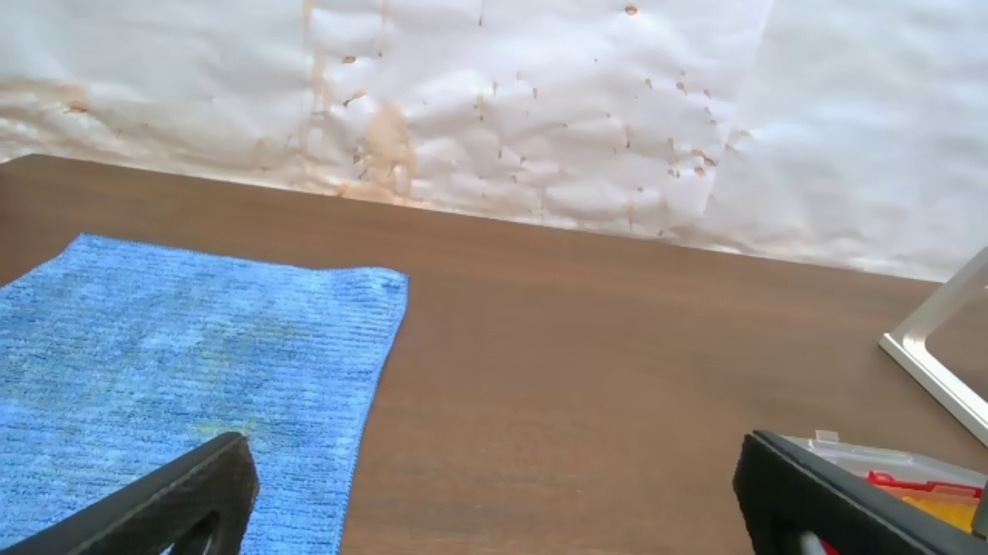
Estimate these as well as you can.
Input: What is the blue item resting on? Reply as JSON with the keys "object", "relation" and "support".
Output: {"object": "blue cloth", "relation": "on", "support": "brown tabletop"}
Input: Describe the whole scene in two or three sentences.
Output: Two dark gripper fingers reach in from the bottom corners over a brown wood-look tabletop. A blue ribbed cloth lies on the left, while a clear plastic container with red and yellow parts and a silver metal frame are at the right edge. Behind the table is a wrinkled white covering with brown stains.
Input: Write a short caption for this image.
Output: Robot gripper above a wooden table
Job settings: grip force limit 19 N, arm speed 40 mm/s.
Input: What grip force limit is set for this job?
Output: 19 N
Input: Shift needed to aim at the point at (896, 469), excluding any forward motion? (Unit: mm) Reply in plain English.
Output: In the wrist camera view, aligning the jaws with the point at (896, 469) takes a move of 267 mm to the right and 191 mm down.
